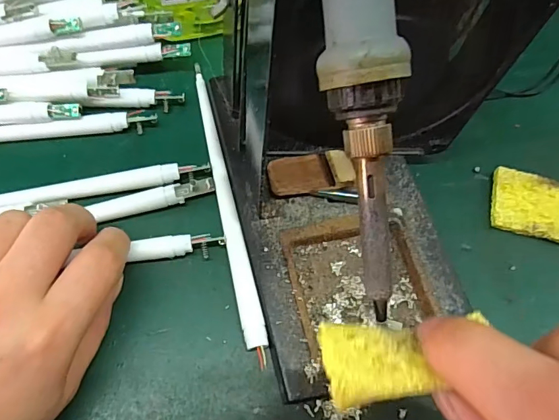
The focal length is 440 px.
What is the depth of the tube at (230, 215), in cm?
25.3
